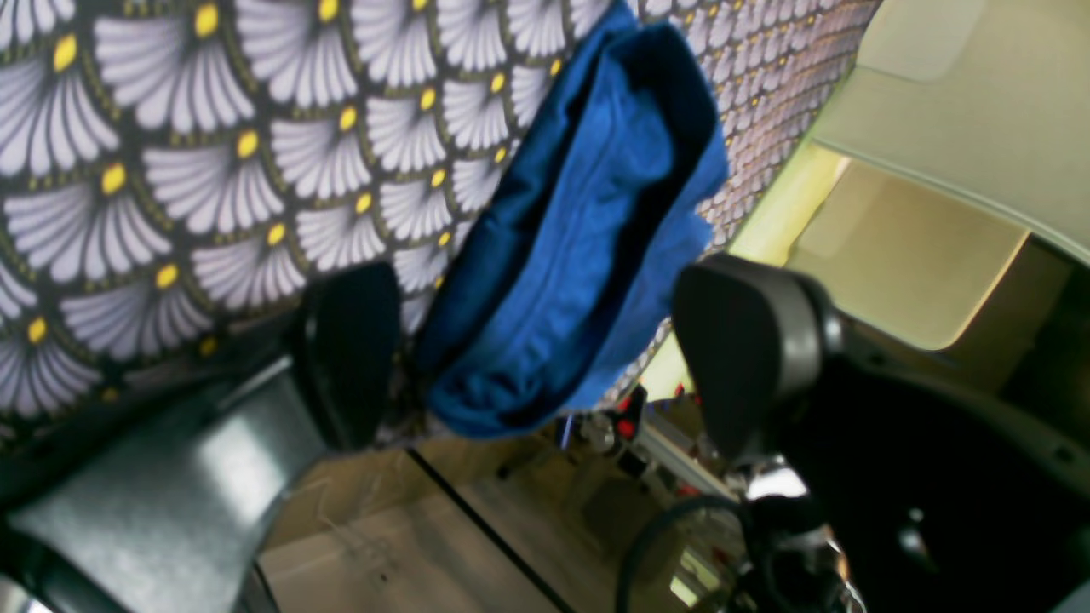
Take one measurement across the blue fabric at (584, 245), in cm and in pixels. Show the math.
Actual size ≈ 19.3 cm
Edge pixels: (477, 437), (691, 56)
Size in the image = √((691 − 477)² + (437 − 56)²) = 437 px
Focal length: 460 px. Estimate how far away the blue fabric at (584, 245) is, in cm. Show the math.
Depth = focal length × actual size / size in the image = 460 × 19.3 / 437 = 20.3 cm
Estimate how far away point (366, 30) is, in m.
0.12
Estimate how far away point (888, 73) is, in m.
0.56
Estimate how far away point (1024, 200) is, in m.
0.51
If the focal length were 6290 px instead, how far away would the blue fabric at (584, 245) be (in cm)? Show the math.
Depth = focal length × actual size / size in the image = 6290 × 19.3 / 437 = 277.8 cm
